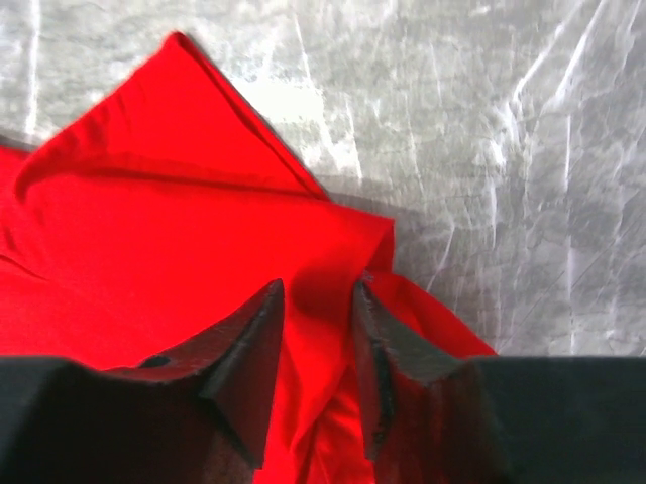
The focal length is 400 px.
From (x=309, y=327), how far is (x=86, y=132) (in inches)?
5.27

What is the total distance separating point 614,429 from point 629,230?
0.144m

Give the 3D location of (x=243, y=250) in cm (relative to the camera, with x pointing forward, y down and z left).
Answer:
(17.0, 0.5, 3.7)

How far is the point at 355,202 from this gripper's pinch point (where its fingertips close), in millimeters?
42

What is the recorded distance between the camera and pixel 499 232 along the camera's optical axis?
15.5 cm

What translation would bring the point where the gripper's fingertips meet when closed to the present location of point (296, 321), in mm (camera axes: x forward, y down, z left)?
(10, 14, 9)

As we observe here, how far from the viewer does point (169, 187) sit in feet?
0.570

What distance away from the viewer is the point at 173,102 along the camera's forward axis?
0.546 ft

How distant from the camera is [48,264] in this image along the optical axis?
0.197m

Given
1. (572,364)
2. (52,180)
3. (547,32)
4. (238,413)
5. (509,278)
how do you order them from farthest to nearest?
(52,180) → (509,278) → (547,32) → (238,413) → (572,364)

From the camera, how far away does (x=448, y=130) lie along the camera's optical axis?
148mm

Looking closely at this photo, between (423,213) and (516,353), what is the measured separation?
0.074 metres

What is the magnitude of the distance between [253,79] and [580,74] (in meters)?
0.119

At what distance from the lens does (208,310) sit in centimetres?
18.2

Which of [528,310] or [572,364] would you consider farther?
[528,310]

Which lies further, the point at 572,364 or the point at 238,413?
the point at 238,413

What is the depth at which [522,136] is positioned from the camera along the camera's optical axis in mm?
142

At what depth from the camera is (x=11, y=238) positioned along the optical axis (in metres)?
0.202

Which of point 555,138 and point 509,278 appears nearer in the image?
point 555,138

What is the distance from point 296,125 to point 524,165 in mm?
89

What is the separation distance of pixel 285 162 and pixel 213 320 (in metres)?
0.079

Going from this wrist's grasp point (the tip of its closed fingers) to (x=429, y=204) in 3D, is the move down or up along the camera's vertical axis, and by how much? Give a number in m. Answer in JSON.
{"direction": "up", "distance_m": 0.033}

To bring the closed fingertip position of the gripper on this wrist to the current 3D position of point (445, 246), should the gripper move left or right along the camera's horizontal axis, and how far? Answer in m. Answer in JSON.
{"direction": "right", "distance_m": 0.052}

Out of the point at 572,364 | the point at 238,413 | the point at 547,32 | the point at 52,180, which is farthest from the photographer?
the point at 52,180

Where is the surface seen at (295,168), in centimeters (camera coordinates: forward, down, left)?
(16.6, -3.0, 1.5)

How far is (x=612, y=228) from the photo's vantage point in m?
0.145

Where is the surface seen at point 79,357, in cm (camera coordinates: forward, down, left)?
(23.7, 7.1, 15.2)
